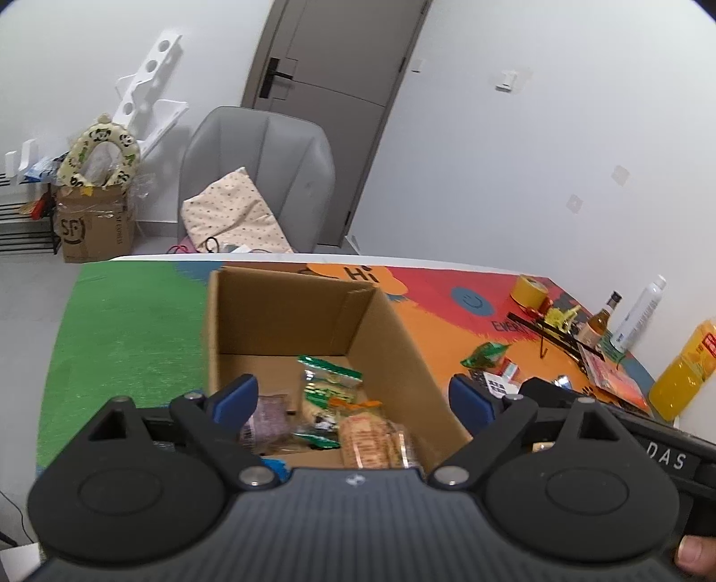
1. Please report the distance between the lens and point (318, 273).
about 50.8 cm
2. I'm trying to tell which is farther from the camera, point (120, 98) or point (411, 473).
point (120, 98)
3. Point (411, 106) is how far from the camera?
about 164.0 cm
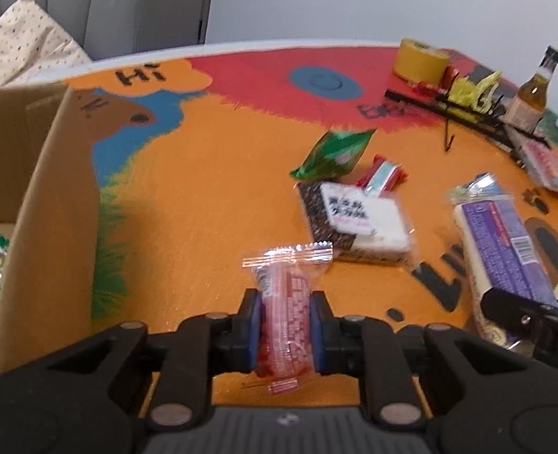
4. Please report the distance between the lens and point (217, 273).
about 23.3 cm
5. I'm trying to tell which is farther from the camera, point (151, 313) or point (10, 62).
point (10, 62)
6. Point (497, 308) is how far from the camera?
about 18.6 cm
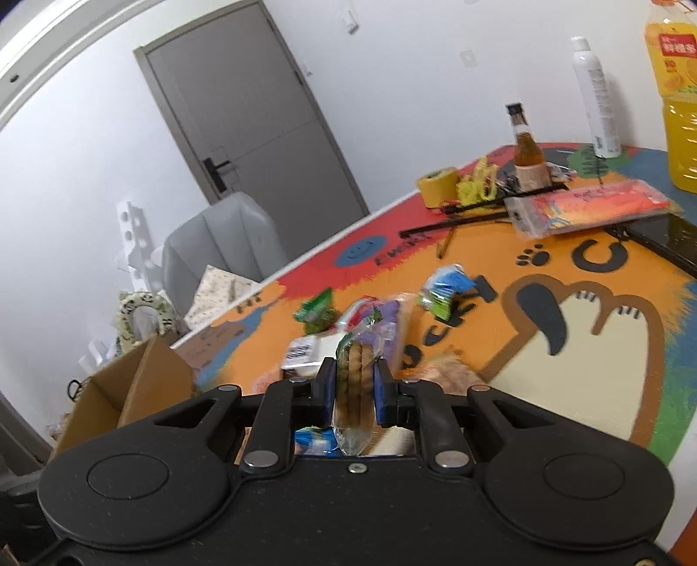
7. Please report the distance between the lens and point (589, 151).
about 49.1 cm
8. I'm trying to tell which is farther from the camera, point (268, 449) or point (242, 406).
point (242, 406)
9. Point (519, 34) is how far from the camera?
about 51.5 cm
